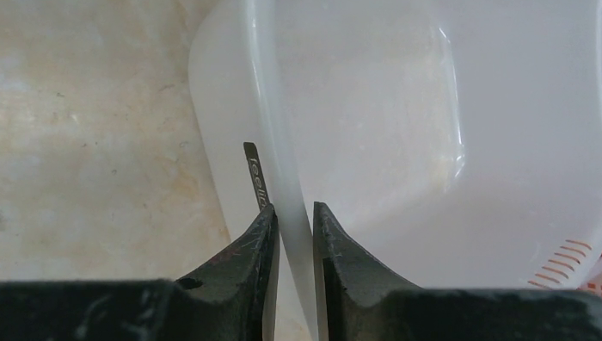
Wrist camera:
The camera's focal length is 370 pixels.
Give me the depth of pixel 71,208.
Options: 217 millimeters | 462 millimeters | 102 millimeters
-> 217 millimeters
Give me the depth of pixel 382,10.
Options: 544 millimeters | 349 millimeters
-> 349 millimeters
Give me the depth of pixel 504,29.
Options: 744 millimeters | 357 millimeters
-> 357 millimeters
Give me the depth of pixel 482,89.
Options: 390 millimeters | 753 millimeters
-> 390 millimeters
